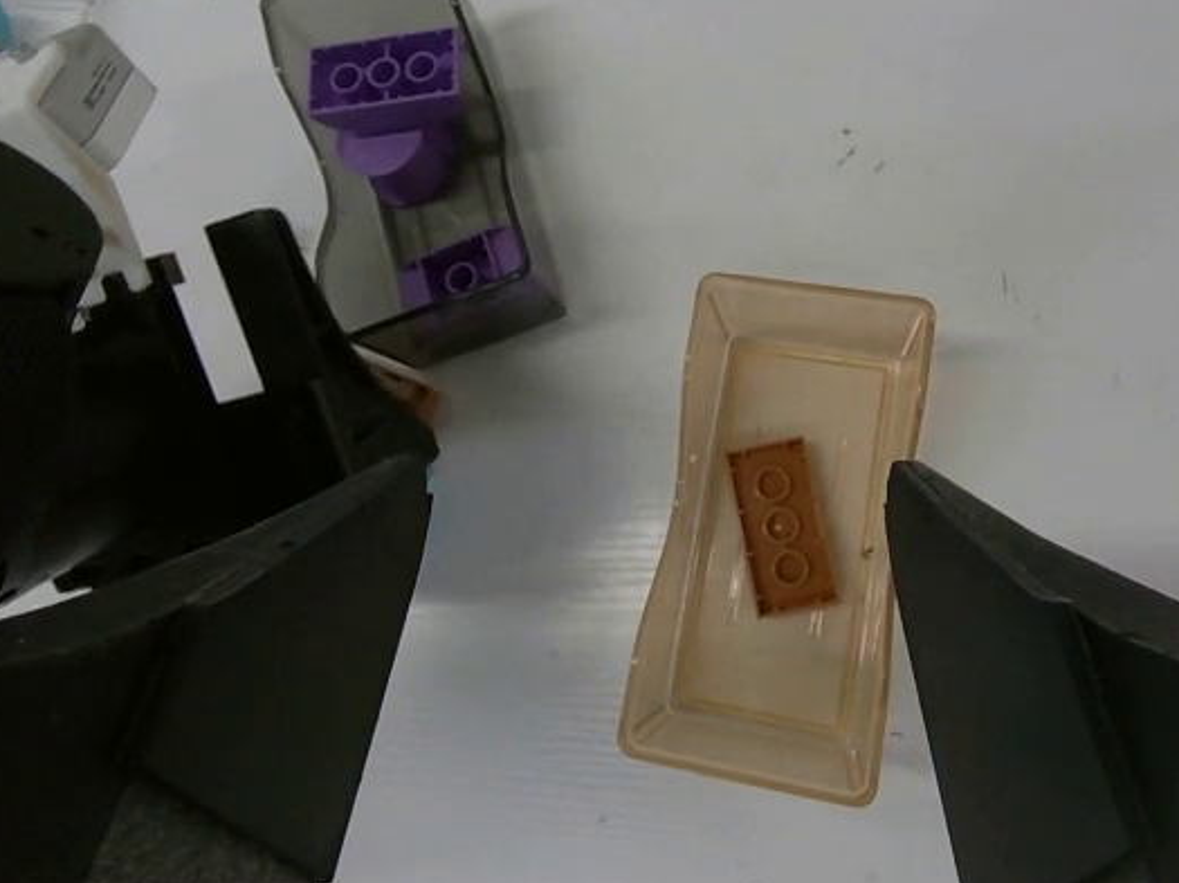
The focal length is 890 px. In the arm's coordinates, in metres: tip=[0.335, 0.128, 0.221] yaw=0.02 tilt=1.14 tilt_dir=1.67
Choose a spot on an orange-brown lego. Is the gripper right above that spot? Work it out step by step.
Orange-brown lego: pixel (789, 558)
Where the gripper would land: (765, 548)
Gap right in the image ≈ 0.009 m
Gap up in the image ≈ -0.003 m
Image right, in the arm's axes = (cos(yaw), sin(yaw)) = (cos(0.02), sin(0.02)) = (1.000, 0.020)
Image up, in the arm's axes = (-sin(yaw), cos(yaw)) = (-0.020, 1.000)
Move = gap right × image right + gap up × image up = 0.009 × (1.000, 0.020) + (-0.003) × (-0.020, 1.000) = (0.009, -0.003) m
Target = tip + move = (0.335, 0.128) + (0.009, -0.003) = (0.344, 0.125) m
Distance to move = √(0.009² + (-0.003)²) = 0.009 m
Lined up (within 0.02 m)? 0.009 < 0.02, so yes
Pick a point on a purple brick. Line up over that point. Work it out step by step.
Purple brick: pixel (394, 82)
Where the gripper would land: (765, 548)
Gap right in the image ≈ -0.138 m
Gap up in the image ≈ 0.181 m
Image right, in the arm's axes = (cos(yaw), sin(yaw)) = (cos(0.02), sin(0.02)) = (1.000, 0.020)
Image up, in the arm's axes = (-sin(yaw), cos(yaw)) = (-0.020, 1.000)
Move = gap right × image right + gap up × image up = -0.138 × (1.000, 0.020) + 0.181 × (-0.020, 1.000) = (-0.142, 0.178) m
Target = tip + move = (0.335, 0.128) + (-0.142, 0.178) = (0.193, 0.306) m
Distance to move = √((-0.142)² + 0.178²) = 0.228 m
Lined up before the move (within 0.02 m)? 0.228 ≥ 0.02, so no
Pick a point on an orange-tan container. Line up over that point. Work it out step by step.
Orange-tan container: pixel (744, 697)
Where the gripper would land: (765, 548)
Gap right in the image ≈ -0.011 m
Gap up in the image ≈ -0.054 m
Image right, in the arm's axes = (cos(yaw), sin(yaw)) = (cos(0.02), sin(0.02)) = (1.000, 0.020)
Image up, in the arm's axes = (-sin(yaw), cos(yaw)) = (-0.020, 1.000)
Move = gap right × image right + gap up × image up = -0.011 × (1.000, 0.020) + (-0.054) × (-0.020, 1.000) = (-0.010, -0.054) m
Target = tip + move = (0.335, 0.128) + (-0.010, -0.054) = (0.325, 0.074) m
Distance to move = √((-0.010)² + (-0.054)²) = 0.055 m
Lined up before the move (within 0.02 m)? 0.055 ≥ 0.02, so no
